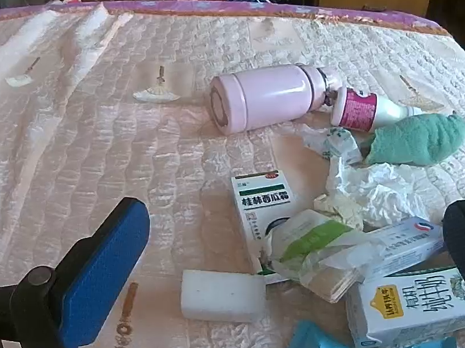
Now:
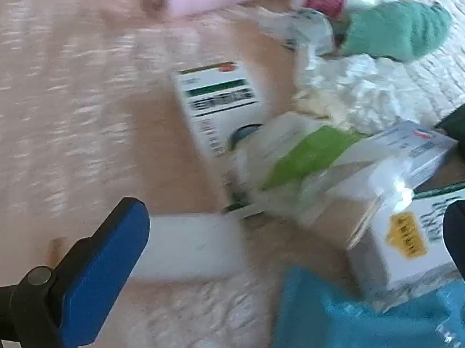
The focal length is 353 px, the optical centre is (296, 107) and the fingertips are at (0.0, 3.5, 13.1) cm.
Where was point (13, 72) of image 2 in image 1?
[105, 162]
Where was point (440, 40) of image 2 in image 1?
[457, 144]
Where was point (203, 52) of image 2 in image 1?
[257, 161]
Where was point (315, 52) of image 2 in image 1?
[344, 162]
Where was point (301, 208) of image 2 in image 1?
[301, 274]
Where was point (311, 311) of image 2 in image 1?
out of view
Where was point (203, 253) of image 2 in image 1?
[233, 298]
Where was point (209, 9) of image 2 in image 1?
[264, 126]
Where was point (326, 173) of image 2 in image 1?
[321, 251]
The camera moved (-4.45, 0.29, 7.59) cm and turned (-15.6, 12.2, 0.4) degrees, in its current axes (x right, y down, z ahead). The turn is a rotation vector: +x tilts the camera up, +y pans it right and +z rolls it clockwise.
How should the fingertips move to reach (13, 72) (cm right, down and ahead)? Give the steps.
Match in image 1: (105, 162)
Lens distortion: too large to triangulate
Estimated depth ≈ 22.3 cm
Right of the camera ≈ -23.7 cm
Down from the camera ≈ -3.0 cm
From the fingertips = (right, down, depth) − fingertips = (-23.7, -3.0, 22.3) − (0.0, 3.5, 13.1) = (-23.7, -6.5, 9.2) cm
Is that point where the fingertips would close? no
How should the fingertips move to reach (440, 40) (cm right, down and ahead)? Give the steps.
Match in image 1: (457, 144)
Lens distortion: large, but it has little effect on this depth
With the camera's turn undone = (457, 144) rotated by (15.6, -12.2, -0.4) degrees = (374, 47)
Parallax in x = 374 − 440 = -66 px
Pixels from centre = 374 − 296 = 78 px
Depth = (focal length × move right − pixels from centre × move ahead) ÷ parallax = (353 × (-4.45) − 78 × 7.59) ÷ (-66) = (-1570.85 − 592.02) ÷ (-66) = -2162.87 ÷ (-66) = 32.8 cm
Right of the camera ≈ 14.4 cm
Down from the camera ≈ -6.8 cm
From the fingertips = (right, down, depth) − fingertips = (14.4, -6.8, 32.8) − (0.0, 3.5, 13.1) = (14.4, -10.3, 19.7) cm
Is that point where the fingertips would close? no
